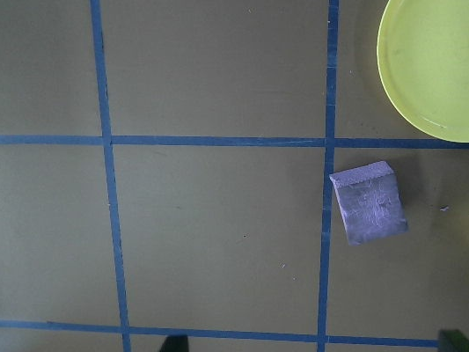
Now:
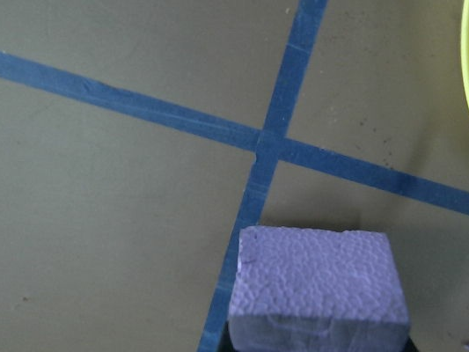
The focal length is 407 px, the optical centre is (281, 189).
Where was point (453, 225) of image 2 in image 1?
[413, 154]
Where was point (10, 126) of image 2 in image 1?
[231, 162]
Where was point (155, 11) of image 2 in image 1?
[277, 106]
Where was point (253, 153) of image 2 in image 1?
[324, 147]
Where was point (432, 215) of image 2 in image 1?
[403, 152]
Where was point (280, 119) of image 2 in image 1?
[330, 131]
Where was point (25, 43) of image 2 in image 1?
[234, 130]
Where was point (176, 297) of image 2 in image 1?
[306, 218]
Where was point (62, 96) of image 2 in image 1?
[249, 145]
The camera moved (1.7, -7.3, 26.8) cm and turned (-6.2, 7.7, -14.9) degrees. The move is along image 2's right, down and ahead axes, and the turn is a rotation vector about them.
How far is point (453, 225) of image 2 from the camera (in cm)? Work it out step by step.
In image 1: (413, 154)
Lens distortion: small
Without the rotation = (413, 154) rotated by (6.2, -7.7, 14.9) degrees = (366, 139)
Disparity in x = 366 - 453 = -87 px
Pixels from centre = 366 - 281 = 85 px
Depth = (focal length × move right - pixels from centre × move ahead) / disparity = (407 × 1.7 - 85 × 26.8) / (-87) = (691.9 - 2278) / (-87) = -1586.1 / (-87) = 18.2 cm
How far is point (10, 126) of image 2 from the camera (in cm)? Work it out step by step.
In image 1: (231, 162)
Lens distortion: small
Without the rotation = (231, 162) rotated by (6.2, -7.7, 14.9) degrees = (189, 97)
Disparity in x = 189 - 10 = 179 px
Pixels from centre = 189 - 281 = -92 px
Depth = (focal length × move right - pixels from centre × move ahead) / disparity = (407 × 1.7 - (-92) × 26.8) / 179 = (691.9 - (-2465.6)) / 179 = 3157.5 / 179 = 17.6 cm
